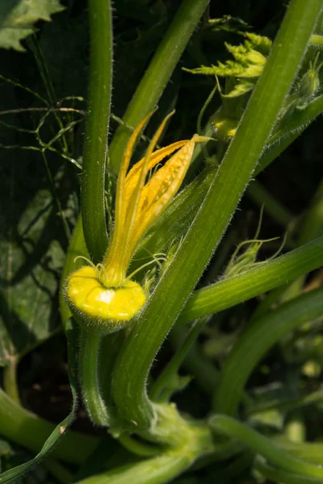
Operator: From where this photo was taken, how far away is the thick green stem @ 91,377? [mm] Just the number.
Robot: 557
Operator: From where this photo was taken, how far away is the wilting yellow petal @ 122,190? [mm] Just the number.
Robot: 499
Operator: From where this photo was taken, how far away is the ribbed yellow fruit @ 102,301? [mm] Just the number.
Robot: 498
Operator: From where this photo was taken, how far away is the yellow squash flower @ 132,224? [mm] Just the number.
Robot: 503
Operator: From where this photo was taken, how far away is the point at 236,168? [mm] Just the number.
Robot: 492
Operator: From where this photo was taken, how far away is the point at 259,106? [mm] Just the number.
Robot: 483
